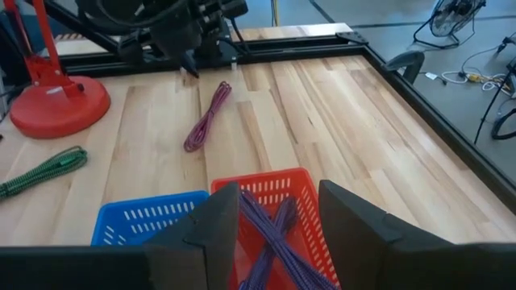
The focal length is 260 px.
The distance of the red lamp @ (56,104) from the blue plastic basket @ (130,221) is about 11.3 inches.
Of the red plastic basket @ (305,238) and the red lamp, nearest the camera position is the red plastic basket.
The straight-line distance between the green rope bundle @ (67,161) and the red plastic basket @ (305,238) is 13.6 inches.
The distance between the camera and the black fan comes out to 95.5 inches.
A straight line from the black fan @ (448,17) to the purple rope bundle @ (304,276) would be 122.8 inches long.
